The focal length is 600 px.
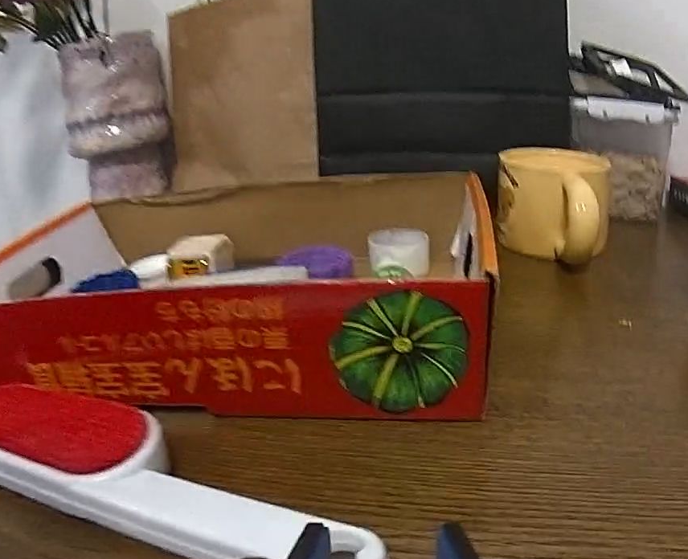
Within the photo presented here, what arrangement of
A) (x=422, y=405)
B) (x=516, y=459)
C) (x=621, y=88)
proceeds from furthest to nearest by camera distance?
(x=621, y=88) > (x=422, y=405) > (x=516, y=459)

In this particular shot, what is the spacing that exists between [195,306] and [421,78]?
1.320ft

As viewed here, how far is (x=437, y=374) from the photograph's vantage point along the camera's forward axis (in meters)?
0.26

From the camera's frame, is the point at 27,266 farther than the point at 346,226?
No

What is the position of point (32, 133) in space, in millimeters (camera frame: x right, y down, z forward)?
(-494, -253, 849)

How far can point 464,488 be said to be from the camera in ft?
0.73

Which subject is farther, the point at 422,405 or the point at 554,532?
the point at 422,405

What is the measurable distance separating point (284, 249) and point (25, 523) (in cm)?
30.9

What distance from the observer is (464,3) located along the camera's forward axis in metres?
0.53

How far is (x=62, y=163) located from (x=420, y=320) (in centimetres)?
79.3

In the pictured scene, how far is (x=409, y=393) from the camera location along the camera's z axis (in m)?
0.26

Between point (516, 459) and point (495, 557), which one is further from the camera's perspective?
point (516, 459)

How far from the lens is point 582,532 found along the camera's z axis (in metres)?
0.19

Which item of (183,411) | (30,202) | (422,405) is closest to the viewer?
(422,405)

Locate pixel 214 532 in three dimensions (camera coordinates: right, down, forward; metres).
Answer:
(-0.045, 0.083, 0.184)

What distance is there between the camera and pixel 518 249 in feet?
1.57

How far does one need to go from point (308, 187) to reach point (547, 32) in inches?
10.99

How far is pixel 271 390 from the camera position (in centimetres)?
27.3

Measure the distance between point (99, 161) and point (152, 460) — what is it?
1.880ft

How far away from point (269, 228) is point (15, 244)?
0.20 m

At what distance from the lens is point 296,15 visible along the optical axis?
62.8cm

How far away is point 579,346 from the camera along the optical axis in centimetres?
32.4

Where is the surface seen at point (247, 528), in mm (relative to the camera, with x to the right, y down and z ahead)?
(-33, 81, 184)
